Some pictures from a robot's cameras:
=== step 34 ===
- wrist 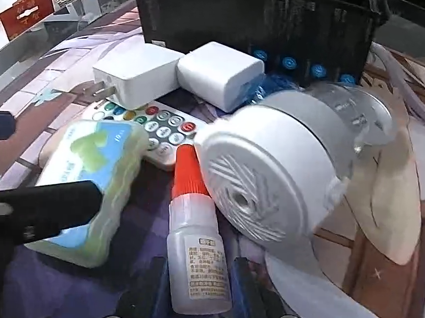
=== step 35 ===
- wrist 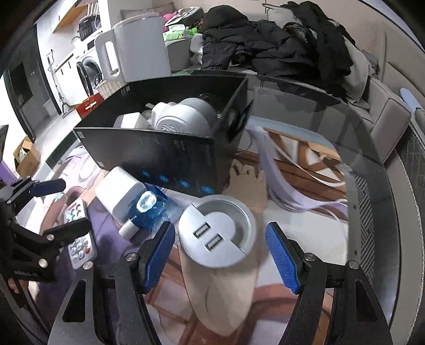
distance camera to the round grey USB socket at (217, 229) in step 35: 10.5 centimetres
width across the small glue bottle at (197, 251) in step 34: 2.0 centimetres
